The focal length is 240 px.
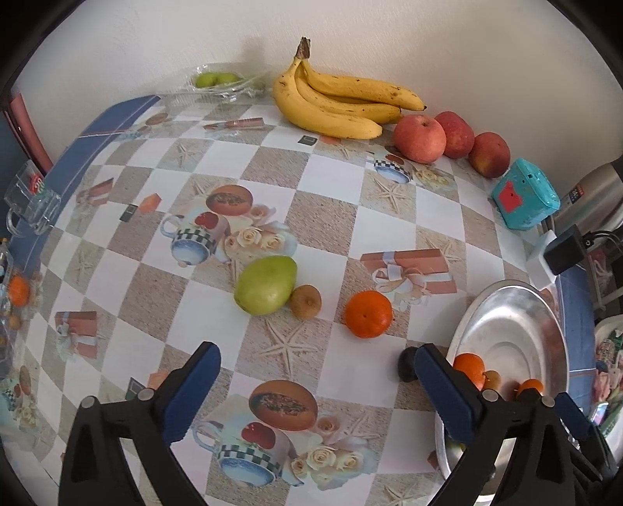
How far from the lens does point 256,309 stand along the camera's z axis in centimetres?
16.6

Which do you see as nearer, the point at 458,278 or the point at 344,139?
the point at 458,278

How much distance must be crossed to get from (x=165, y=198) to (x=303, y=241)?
0.565 feet

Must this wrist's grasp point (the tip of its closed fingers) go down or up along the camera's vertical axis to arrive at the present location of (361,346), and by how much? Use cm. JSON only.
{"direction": "down", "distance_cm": 2.4}

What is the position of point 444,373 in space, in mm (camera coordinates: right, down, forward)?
(52, 40, 81)

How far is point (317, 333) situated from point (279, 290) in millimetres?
49

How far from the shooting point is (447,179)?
28.1 cm

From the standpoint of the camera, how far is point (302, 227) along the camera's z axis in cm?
22.6

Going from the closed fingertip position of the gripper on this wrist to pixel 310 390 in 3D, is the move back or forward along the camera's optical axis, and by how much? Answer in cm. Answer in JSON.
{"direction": "forward", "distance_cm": 4.0}

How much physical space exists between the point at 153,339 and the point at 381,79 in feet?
1.572

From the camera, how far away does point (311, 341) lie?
18.6 cm

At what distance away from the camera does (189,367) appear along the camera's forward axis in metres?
0.080

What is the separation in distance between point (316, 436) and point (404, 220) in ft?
0.732

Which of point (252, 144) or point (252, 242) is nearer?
point (252, 242)

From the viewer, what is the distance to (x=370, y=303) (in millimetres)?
172

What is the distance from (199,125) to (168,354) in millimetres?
323

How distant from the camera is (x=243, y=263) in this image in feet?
0.677

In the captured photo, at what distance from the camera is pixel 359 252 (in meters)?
0.220

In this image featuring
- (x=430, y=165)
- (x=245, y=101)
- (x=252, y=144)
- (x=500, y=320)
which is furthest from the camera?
(x=245, y=101)

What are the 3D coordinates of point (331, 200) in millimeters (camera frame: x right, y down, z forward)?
(16, -77, 239)

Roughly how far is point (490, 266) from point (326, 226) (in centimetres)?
20.2

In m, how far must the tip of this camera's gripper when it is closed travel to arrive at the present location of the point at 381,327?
0.063

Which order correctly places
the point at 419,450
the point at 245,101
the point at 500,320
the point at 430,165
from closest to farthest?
1. the point at 419,450
2. the point at 500,320
3. the point at 430,165
4. the point at 245,101

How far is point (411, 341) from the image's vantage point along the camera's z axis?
7.56 inches

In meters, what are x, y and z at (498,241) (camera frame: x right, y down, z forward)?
(0.243, -0.044, 0.249)

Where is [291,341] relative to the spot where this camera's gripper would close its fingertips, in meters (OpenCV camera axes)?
(-0.019, 0.019, 0.054)

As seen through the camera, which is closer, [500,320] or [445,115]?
[500,320]
